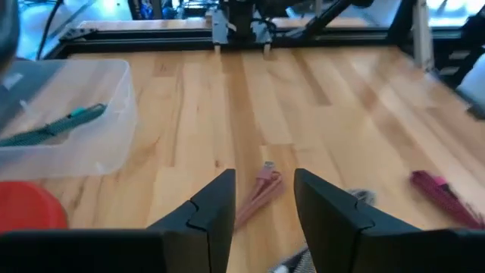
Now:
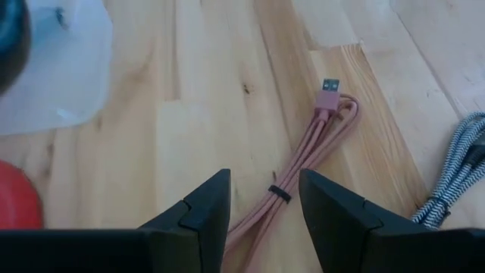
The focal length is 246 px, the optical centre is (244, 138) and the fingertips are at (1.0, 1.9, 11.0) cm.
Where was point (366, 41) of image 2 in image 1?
[297, 143]
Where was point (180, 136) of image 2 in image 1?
[171, 189]
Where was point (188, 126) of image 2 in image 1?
[177, 183]
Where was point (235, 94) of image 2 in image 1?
[209, 166]
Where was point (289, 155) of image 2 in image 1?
[242, 203]
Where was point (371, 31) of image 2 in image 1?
[301, 137]
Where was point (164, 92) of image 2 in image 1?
[165, 162]
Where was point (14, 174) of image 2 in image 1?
[54, 200]
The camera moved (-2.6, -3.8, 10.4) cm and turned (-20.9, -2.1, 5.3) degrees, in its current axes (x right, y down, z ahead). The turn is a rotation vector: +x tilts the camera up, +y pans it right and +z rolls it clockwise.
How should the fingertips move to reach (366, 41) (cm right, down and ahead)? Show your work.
Same point in image 1: (297, 143)
Lens distortion: small
Without the rotation = (297, 143) rotated by (20.9, 2.1, -5.3) degrees = (306, 44)
Parallax in x = 306 − 366 = -60 px
Pixels from centre = 306 − 244 = 62 px
Depth = (focal length × move right − pixels from centre × move ahead) ÷ parallax = (246 × (-2.6) − 62 × 10.4) ÷ (-60) = (-639.6 − 644.8) ÷ (-60) = -1284.4 ÷ (-60) = 21.4 cm
Right of the camera ≈ 10.8 cm
Down from the camera ≈ -8.5 cm
Offset = (right, down, depth) − fingertips = (10.8, -8.5, 21.4) − (1.0, 1.9, 11.0) = (9.8, -10.4, 10.4) cm
Would closing now pinch that exact spot? no
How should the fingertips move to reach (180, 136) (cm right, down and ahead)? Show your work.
Same point in image 1: (171, 189)
Lens distortion: small
Without the rotation = (171, 189) rotated by (20.9, 2.1, -5.3) degrees = (182, 104)
Parallax in y = 104 − 136 = -32 px
Pixels from centre = 104 − 138 = -34 px
Depth = (focal length × move down − pixels from centre × move ahead) ÷ parallax = (246 × (-3.8) − (-34) × 10.4) ÷ (-32) = (-934.8 − (-353.6)) ÷ (-32) = -581.2 ÷ (-32) = 18.2 cm
Right of the camera = (x − centre x) × depth ÷ focal length = (180 − 244) × 18.2 ÷ 246 = -4.7 cm
Down from the camera = (y − centre y) × depth ÷ focal length = (136 − 138) × 18.2 ÷ 246 = -0.1 cm
Offset = (right, down, depth) − fingertips = (-4.7, -0.1, 18.2) − (1.0, 1.9, 11.0) = (-5.7, -2.0, 7.2) cm
Would closing now pinch that exact spot? no
